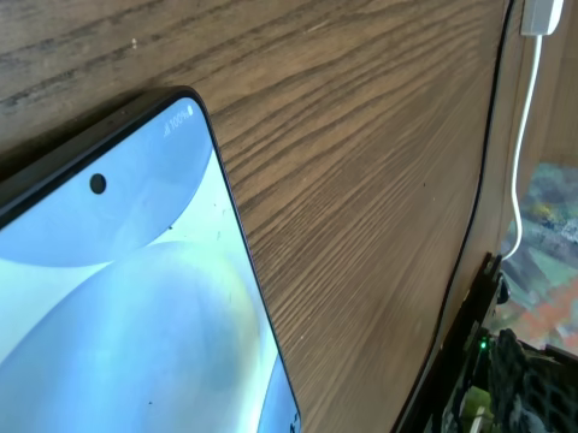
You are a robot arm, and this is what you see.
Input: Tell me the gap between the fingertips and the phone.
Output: 4.6 centimetres
